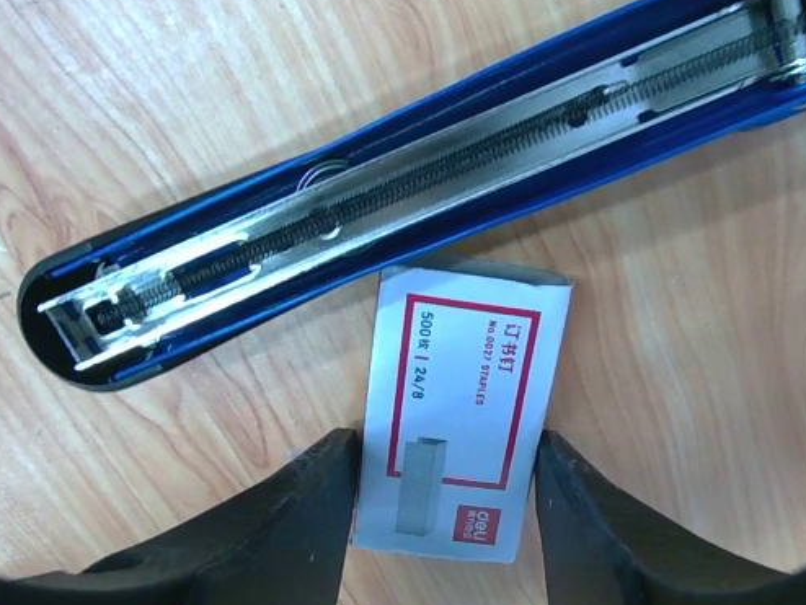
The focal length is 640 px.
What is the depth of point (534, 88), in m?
0.105
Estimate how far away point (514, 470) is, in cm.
14.2
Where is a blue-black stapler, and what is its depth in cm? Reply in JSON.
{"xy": [721, 56], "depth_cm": 10.2}
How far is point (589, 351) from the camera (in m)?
0.143
